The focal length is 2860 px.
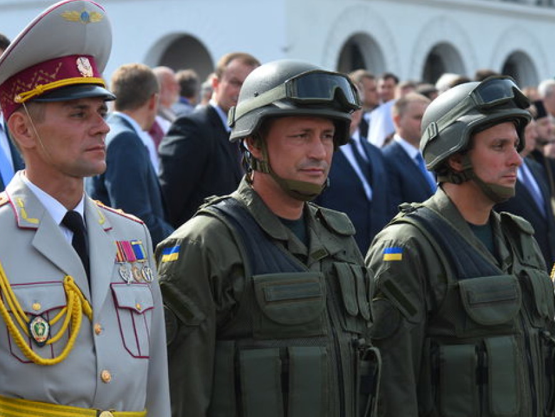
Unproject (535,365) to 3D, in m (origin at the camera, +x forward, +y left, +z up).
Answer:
(9.78, -0.89, -0.54)

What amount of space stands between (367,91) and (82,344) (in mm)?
20068

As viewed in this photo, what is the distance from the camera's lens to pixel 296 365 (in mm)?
8565

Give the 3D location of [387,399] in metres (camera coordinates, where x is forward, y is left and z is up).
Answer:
(9.47, -0.36, -0.63)

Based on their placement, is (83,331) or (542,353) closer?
(83,331)

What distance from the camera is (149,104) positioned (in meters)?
16.5

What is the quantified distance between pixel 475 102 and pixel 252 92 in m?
1.13

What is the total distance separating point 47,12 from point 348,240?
182cm

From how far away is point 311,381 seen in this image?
861 cm

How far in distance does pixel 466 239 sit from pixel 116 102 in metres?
6.71

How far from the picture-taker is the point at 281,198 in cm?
911

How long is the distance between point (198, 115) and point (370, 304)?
6.91 metres

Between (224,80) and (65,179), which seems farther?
(224,80)

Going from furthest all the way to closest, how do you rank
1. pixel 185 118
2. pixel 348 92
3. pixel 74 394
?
1. pixel 185 118
2. pixel 348 92
3. pixel 74 394

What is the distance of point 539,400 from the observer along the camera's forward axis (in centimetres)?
977

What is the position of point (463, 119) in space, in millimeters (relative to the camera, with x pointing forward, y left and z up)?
(9993, -652, 311)

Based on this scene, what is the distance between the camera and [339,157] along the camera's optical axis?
1922 cm

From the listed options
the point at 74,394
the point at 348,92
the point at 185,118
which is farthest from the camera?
the point at 185,118

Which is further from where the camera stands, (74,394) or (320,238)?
(320,238)

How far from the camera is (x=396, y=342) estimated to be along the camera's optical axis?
9512mm

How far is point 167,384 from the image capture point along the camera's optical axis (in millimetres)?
8080

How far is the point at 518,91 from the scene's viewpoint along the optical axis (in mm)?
10145

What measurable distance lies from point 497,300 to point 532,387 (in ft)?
1.13
